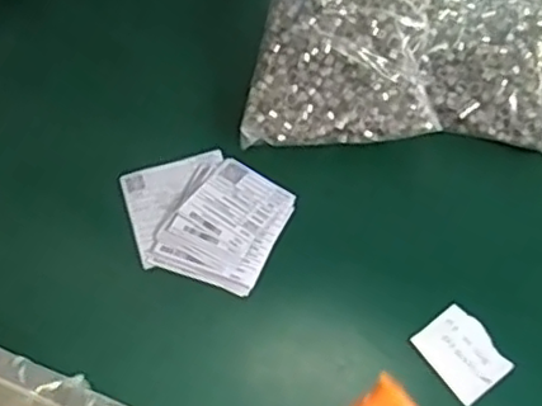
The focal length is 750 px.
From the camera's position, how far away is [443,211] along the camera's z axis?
58.2cm

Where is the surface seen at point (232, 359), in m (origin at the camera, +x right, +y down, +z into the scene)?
(-0.030, 0.127, 0.605)

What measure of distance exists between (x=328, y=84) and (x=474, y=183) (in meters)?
0.137

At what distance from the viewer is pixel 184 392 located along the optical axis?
0.604 m

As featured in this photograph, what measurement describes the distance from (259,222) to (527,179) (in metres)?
0.209

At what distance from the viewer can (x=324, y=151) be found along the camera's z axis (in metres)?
0.609

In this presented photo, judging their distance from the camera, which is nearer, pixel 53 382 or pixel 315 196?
pixel 53 382

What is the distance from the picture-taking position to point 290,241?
0.610 metres

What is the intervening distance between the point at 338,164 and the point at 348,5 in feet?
0.404

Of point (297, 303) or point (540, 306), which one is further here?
point (297, 303)

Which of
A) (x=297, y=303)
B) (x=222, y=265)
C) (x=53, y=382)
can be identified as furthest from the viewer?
(x=297, y=303)

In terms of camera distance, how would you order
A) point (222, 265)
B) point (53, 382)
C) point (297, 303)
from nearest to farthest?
point (53, 382)
point (222, 265)
point (297, 303)

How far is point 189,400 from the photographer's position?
600 millimetres

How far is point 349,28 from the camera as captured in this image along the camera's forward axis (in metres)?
0.587

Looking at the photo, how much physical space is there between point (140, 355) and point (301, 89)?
0.250m

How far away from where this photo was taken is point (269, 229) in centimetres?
55.6

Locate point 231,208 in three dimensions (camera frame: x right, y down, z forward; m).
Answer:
(-0.028, 0.005, 0.564)

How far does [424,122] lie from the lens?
21.75 inches

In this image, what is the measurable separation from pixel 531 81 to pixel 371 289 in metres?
0.205

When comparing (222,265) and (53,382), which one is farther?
(222,265)

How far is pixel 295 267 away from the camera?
60.7 centimetres

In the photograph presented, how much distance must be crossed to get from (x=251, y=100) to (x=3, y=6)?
26.7 centimetres

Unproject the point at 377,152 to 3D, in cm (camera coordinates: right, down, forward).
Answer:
(8.6, -4.0, 60.1)
